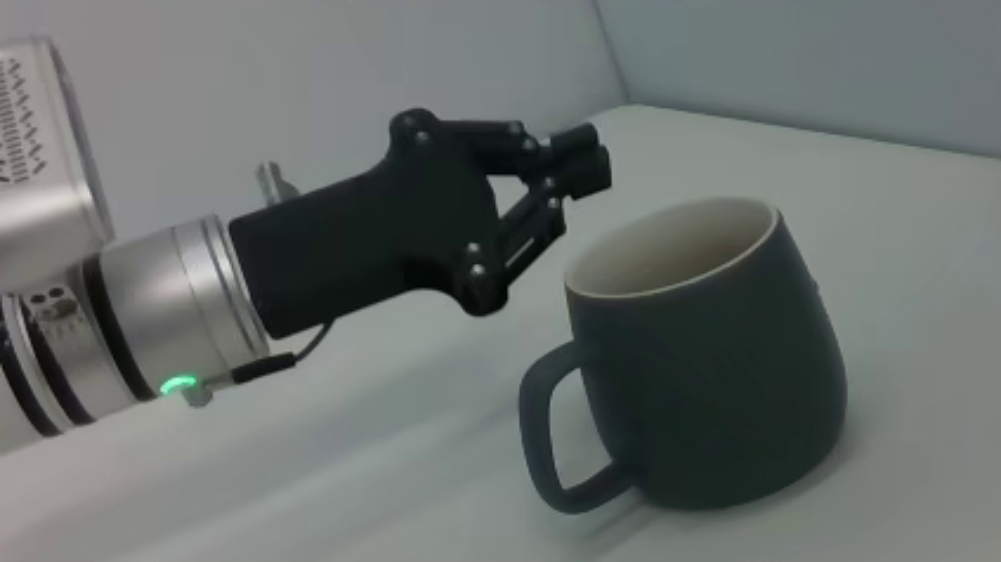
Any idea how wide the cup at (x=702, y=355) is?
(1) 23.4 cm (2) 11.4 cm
2

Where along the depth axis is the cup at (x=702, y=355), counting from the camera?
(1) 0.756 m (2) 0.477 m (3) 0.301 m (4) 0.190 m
2

